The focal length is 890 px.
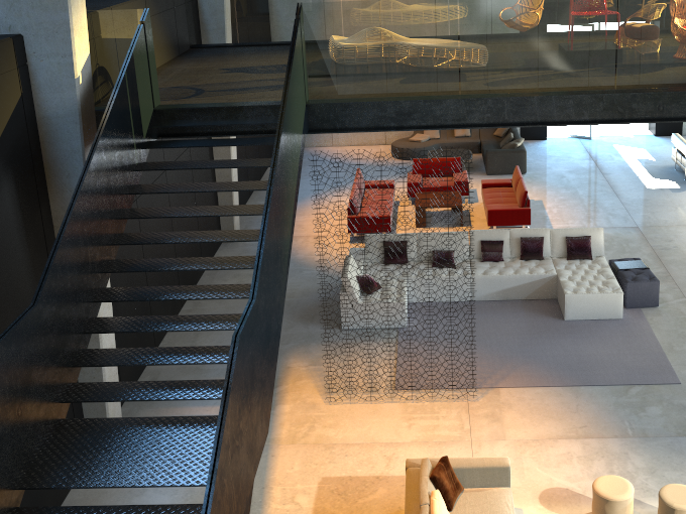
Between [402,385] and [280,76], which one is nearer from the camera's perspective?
[402,385]

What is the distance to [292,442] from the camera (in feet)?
34.8

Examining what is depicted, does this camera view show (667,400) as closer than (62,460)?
No

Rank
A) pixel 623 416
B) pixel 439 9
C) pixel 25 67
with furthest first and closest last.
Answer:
pixel 439 9
pixel 623 416
pixel 25 67

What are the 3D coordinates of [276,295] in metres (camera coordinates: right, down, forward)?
(-0.58, 0.33, 7.93)

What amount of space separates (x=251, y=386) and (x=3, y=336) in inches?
72.1

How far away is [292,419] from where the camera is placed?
36.3ft

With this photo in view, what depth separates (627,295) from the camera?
1310 cm

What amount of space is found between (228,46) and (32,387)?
8.88m

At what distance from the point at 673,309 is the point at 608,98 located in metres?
4.70

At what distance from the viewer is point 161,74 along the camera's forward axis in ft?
41.0

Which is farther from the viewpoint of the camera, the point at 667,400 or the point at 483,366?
the point at 483,366

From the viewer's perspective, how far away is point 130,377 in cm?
1196

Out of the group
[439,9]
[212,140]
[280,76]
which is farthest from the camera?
[439,9]

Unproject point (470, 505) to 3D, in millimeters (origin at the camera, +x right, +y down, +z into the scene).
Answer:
(1229, 2365, 8678)

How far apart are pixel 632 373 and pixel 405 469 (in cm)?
349

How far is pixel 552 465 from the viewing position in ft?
32.2

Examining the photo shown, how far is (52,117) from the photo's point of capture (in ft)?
30.0

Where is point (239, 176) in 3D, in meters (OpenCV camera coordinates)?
(-2.14, -1.67, 18.47)

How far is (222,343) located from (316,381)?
1.89 metres

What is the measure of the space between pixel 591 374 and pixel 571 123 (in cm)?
357

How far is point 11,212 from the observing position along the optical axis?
8.66m

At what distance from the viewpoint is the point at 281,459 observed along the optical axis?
10328mm
